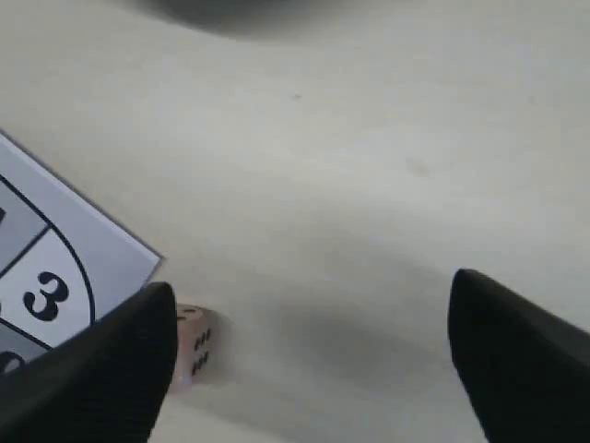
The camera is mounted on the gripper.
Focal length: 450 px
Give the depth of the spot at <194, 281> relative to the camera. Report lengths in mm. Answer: 201 millimetres
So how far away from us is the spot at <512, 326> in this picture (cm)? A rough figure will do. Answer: 9 centimetres
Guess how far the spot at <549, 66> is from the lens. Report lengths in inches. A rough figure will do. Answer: 7 inches
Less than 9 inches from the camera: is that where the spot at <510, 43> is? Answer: yep
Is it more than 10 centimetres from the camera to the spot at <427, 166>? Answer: yep
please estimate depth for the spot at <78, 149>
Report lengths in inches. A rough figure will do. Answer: 8 inches
